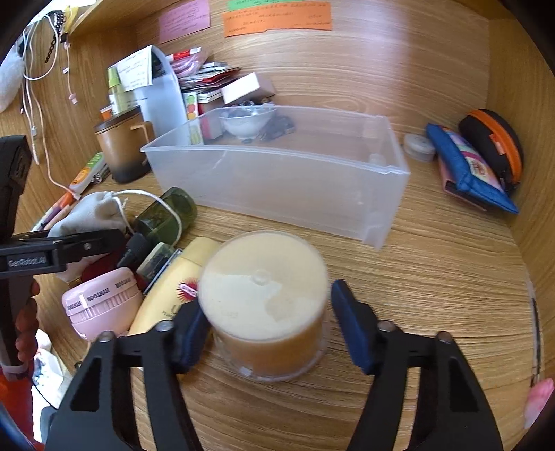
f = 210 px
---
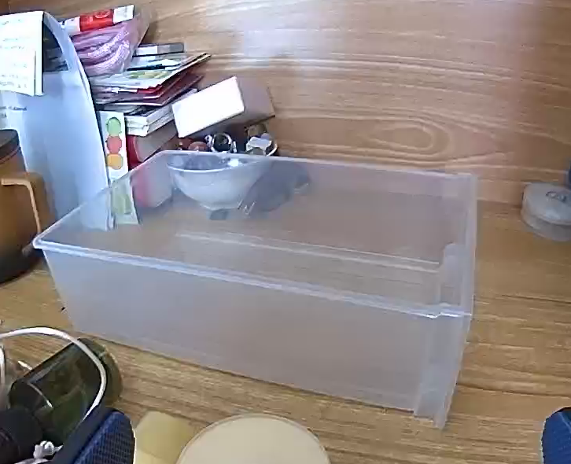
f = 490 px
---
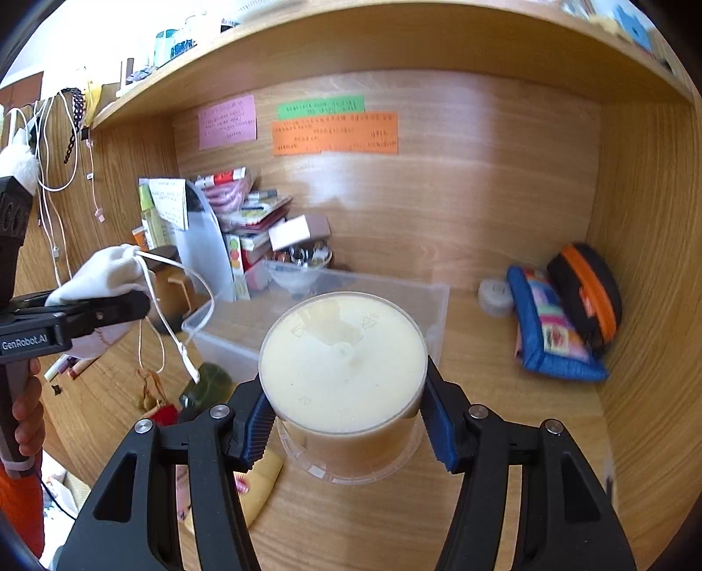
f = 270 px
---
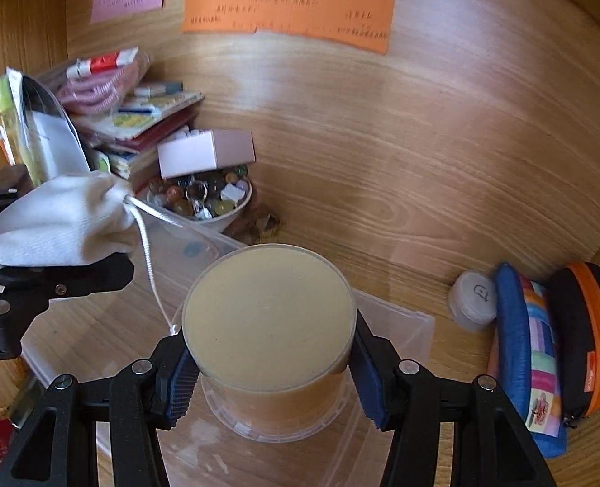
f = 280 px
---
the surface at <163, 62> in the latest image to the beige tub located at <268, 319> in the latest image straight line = 32.4cm
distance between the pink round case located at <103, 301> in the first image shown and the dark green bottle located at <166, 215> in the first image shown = 9.5cm
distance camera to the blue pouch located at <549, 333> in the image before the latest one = 23.6cm
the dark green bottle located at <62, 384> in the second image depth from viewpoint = 22.7cm
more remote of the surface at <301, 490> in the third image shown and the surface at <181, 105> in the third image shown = The surface at <181, 105> in the third image shown
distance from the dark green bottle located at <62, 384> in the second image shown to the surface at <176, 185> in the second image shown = 23.4cm
